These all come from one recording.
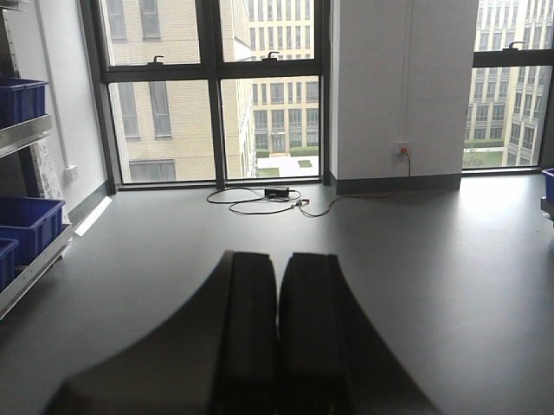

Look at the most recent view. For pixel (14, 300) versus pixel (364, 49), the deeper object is pixel (364, 49).
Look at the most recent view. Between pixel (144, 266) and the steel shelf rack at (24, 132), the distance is 0.79 metres.
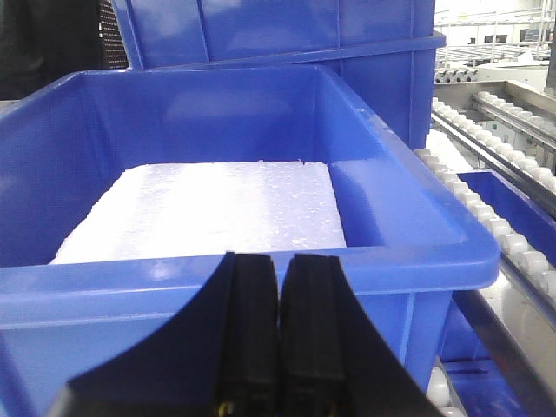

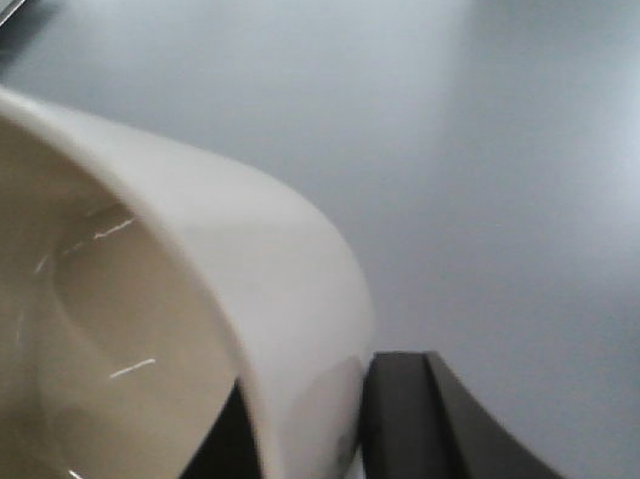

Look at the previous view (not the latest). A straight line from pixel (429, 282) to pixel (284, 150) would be 0.47 metres long.
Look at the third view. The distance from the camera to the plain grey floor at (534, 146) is 1.49 metres.
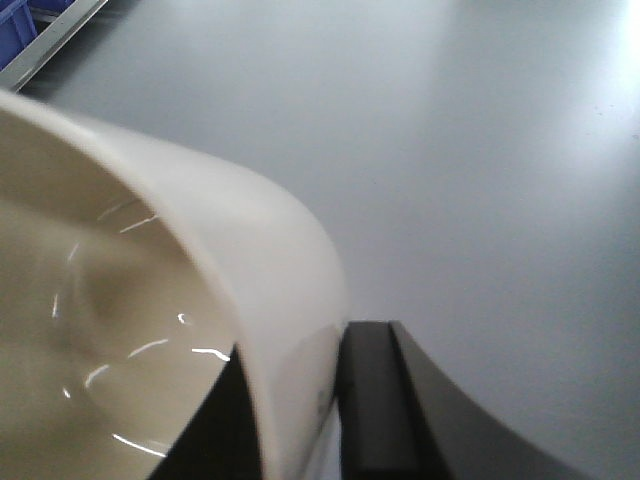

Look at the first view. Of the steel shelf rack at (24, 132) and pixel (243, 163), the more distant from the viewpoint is pixel (243, 163).
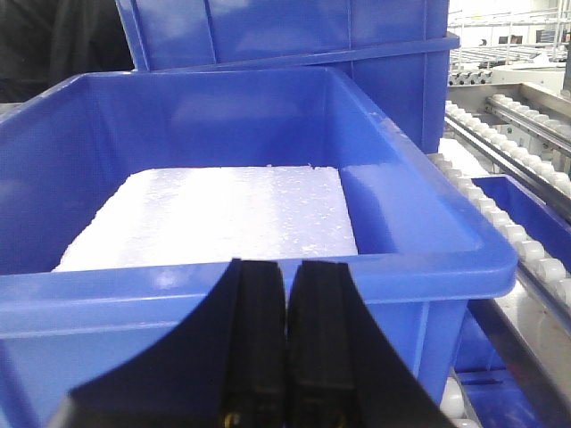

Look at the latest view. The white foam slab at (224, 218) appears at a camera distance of 0.42 metres.
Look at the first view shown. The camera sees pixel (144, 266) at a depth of 2.06 metres.
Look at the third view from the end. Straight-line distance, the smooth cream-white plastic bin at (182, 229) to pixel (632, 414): 1.17 metres.
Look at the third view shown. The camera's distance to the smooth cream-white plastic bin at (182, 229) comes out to 0.08 metres.
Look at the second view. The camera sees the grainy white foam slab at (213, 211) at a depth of 0.42 metres.
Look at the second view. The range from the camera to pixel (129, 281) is 0.18 metres.
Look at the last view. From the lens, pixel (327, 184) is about 0.48 metres away.
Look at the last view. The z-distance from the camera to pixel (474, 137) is 0.88 metres.
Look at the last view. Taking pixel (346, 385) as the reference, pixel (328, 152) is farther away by 0.51 metres.
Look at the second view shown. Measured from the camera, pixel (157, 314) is 0.18 metres away.
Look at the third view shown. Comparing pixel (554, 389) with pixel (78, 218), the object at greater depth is pixel (554, 389).
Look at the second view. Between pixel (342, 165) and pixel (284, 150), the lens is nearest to pixel (342, 165).
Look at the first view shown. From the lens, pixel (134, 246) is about 2.28 metres away.
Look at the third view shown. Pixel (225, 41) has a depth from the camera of 1.97 metres.
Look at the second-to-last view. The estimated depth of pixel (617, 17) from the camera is 1.85 metres.
